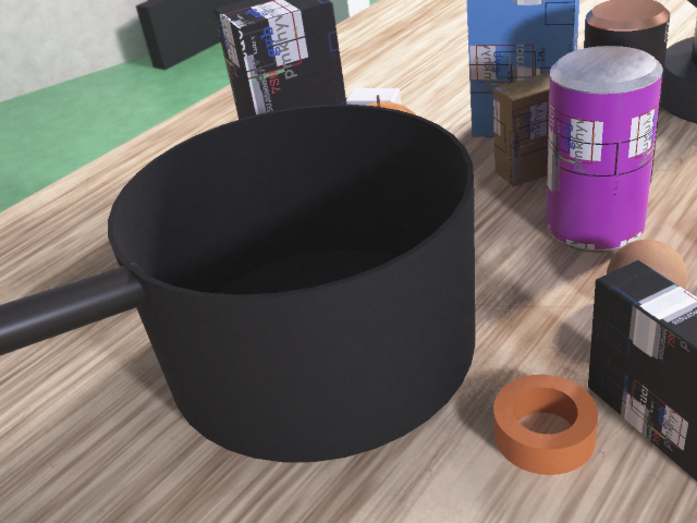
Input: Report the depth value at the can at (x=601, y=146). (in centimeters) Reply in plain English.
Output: The picture puts the can at (x=601, y=146) at a depth of 47.5 centimeters.
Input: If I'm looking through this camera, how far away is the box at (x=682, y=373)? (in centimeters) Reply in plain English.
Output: Looking through the camera, the box at (x=682, y=373) is about 35.0 centimeters away.
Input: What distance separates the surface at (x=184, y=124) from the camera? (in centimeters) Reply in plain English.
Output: The camera is separated from the surface at (x=184, y=124) by 78.5 centimeters.
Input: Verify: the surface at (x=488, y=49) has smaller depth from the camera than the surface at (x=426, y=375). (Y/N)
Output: N
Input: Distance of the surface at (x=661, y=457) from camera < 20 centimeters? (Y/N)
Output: N
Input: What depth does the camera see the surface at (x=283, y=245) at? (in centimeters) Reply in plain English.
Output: From where the picture was taken, the surface at (x=283, y=245) is about 55.5 centimeters away.
